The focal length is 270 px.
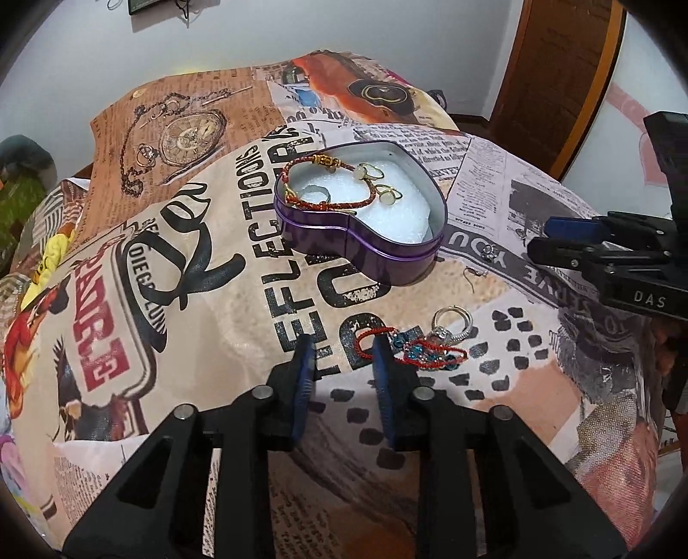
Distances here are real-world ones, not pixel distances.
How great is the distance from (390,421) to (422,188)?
5.46 inches

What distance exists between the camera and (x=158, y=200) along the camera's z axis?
0.30 metres

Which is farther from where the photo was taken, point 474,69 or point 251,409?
point 474,69

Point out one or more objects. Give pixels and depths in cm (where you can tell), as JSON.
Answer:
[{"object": "purple heart-shaped tin", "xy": [370, 254], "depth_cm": 13.5}, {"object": "red braided bracelet", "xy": [331, 202]}, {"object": "wooden door", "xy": [555, 73]}, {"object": "silver ring", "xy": [454, 323]}]

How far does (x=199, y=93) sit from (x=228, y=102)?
0.291 feet

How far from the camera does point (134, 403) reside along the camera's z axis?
0.10 meters

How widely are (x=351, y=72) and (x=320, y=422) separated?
703 mm

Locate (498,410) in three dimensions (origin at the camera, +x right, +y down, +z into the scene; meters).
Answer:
(0.046, 0.040, 0.062)

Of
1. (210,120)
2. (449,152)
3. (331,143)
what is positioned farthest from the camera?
(210,120)

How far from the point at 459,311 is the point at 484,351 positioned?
2.7cm

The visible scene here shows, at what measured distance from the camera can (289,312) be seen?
12.2 cm

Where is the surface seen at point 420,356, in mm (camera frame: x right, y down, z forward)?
(36, 38, 119)

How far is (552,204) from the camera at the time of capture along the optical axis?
0.19 metres

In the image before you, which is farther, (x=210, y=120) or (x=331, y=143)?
(x=210, y=120)

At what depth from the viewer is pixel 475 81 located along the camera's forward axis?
54.12 inches

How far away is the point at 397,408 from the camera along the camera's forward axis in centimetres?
7.1

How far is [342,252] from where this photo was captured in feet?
0.49

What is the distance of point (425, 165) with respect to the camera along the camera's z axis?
0.21 metres
